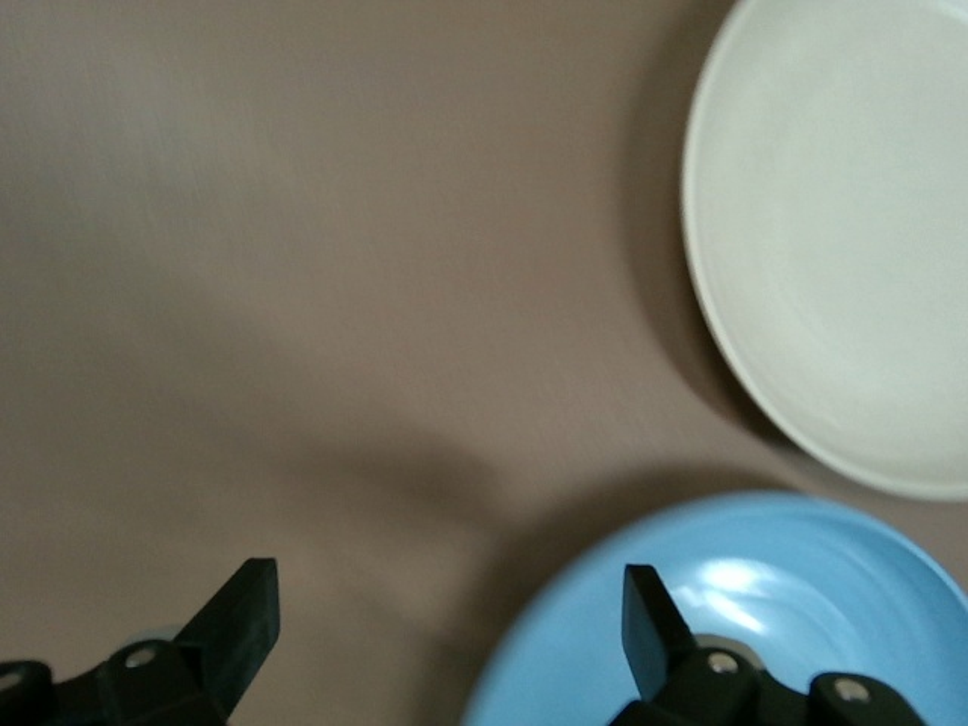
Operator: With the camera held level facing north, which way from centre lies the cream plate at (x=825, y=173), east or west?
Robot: east
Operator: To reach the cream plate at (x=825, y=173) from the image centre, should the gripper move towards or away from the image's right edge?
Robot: towards
